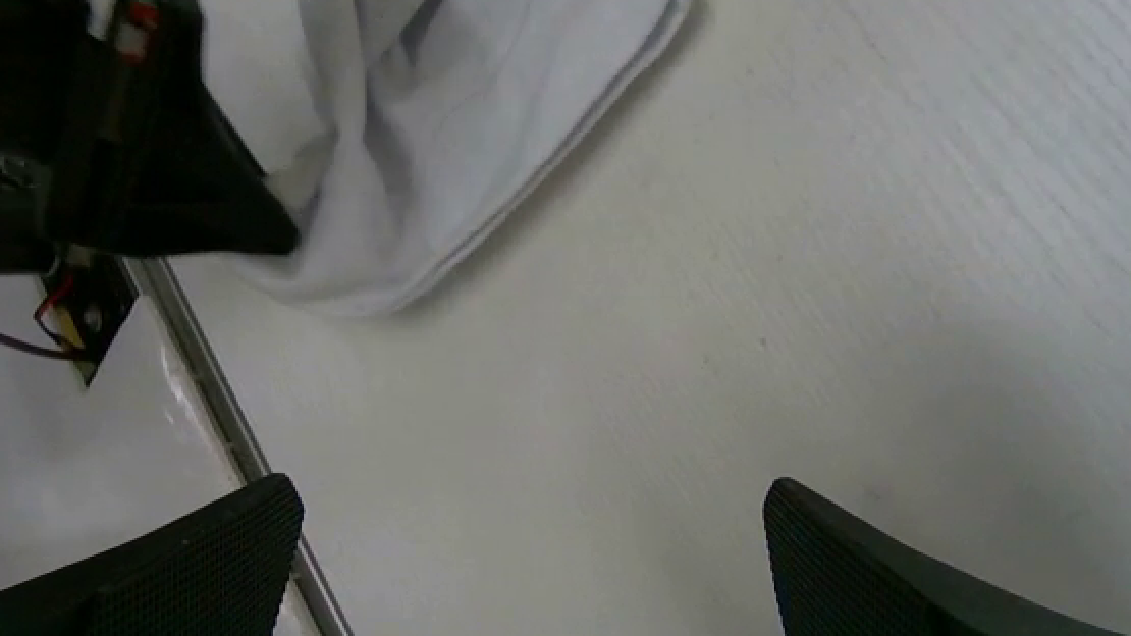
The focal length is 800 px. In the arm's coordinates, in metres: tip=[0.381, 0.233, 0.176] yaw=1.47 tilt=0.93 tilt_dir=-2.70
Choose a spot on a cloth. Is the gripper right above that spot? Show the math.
Cloth: pixel (461, 37)
Where the gripper would land: (809, 405)
Offset right in the image ~ -0.158 m
Offset up in the image ~ 0.150 m
Image right, in the arm's axes = (cos(yaw), sin(yaw)) = (cos(1.47), sin(1.47)) = (0.101, 0.995)
Image up, in the arm's axes = (-sin(yaw), cos(yaw)) = (-0.995, 0.101)
Move = offset right * image right + offset up * image up = -0.158 * (0.101, 0.995) + 0.150 * (-0.995, 0.101) = (-0.165, -0.142) m
Target = tip + move = (0.381, 0.233) + (-0.165, -0.142) = (0.216, 0.091) m
Length of the move = sqrt((-0.165)**2 + (-0.142)**2) = 0.218 m
Lined up (within 0.02 m)? 0.218 >= 0.02, so no
